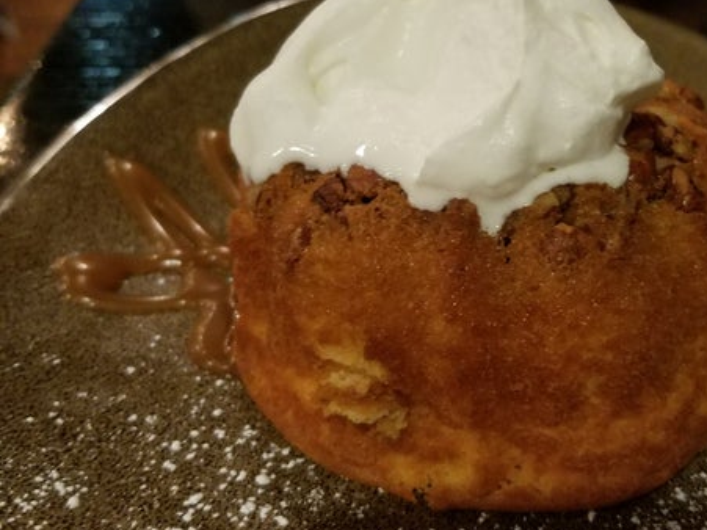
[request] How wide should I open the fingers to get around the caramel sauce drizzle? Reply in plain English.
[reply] The breadth of the caramel sauce drizzle is about 4.7 centimetres.
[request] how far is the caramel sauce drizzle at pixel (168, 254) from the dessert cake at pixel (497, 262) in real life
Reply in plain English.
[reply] As the crow flies, the dessert cake at pixel (497, 262) to the caramel sauce drizzle at pixel (168, 254) is 8.9 centimetres.
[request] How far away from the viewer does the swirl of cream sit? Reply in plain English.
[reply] Along the camera's viewing axis, the swirl of cream is 27.0 centimetres out.
